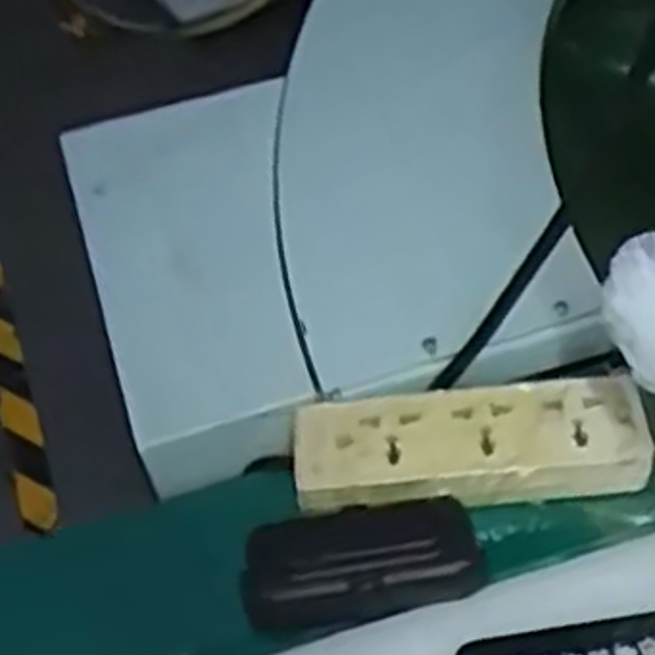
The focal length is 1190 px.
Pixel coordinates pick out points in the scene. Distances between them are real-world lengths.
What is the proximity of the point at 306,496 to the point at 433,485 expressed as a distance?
0.197ft

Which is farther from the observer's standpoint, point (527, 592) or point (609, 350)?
point (609, 350)

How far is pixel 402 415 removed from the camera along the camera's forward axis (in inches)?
22.79

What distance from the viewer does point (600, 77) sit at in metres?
0.74

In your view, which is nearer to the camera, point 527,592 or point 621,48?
point 527,592

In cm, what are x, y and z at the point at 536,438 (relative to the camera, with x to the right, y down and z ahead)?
(9.9, 5.3, 55.9)

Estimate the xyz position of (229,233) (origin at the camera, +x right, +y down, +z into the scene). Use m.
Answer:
(-0.067, -0.065, 0.835)

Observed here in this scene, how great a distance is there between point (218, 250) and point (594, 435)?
13.34 inches

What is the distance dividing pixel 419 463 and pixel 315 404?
64mm

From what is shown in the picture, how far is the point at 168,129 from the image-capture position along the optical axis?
778 millimetres

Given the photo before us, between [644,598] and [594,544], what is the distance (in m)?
0.04

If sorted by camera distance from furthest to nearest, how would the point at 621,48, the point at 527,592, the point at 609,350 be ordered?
the point at 621,48 > the point at 609,350 > the point at 527,592

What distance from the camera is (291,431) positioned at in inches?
23.19

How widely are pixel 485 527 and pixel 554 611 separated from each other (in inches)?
2.59

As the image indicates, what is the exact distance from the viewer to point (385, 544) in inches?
20.99

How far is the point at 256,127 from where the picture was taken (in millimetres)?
796

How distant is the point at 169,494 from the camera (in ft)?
2.00

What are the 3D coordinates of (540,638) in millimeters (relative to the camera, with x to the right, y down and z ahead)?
(93, 135, 509)

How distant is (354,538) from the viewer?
542 mm

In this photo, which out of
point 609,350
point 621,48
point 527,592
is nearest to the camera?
point 527,592

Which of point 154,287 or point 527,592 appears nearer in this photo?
point 527,592

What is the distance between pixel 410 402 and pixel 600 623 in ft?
0.47

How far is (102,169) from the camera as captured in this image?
2.345 ft
